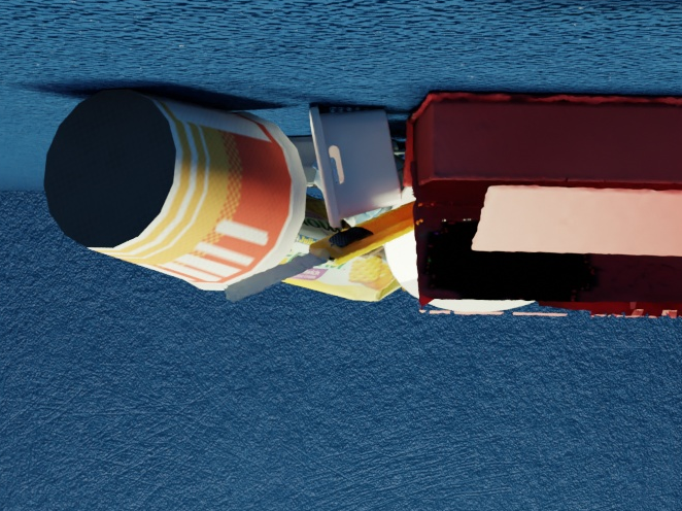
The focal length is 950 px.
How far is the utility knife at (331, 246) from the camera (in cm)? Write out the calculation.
Edges: (224, 292), (413, 217)
Actual size parallel to the image plane ≈ 13.3 cm
Apparent size = sqrt((413 - 224)^2 + (292 - 217)^2) = 203 px
Depth = focal length * actual size / apparent size = 950 * 13.3 / 203 = 62.2 cm
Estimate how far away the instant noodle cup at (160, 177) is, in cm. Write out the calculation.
Edges: (44, 185), (307, 187)
Actual size parallel to the image plane ≈ 16.5 cm
Apparent size = sqrt((307 - 44)^2 + (187 - 185)^2) = 263 px
Depth = focal length * actual size / apparent size = 950 * 16.5 / 263 = 59.6 cm
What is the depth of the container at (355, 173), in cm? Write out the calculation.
Edges: (313, 104), (337, 226)
Actual size parallel to the image plane ≈ 8.7 cm
Apparent size = sqrt((337 - 313)^2 + (226 - 104)^2) = 124 px
Depth = focal length * actual size / apparent size = 950 * 8.7 / 124 = 66.7 cm
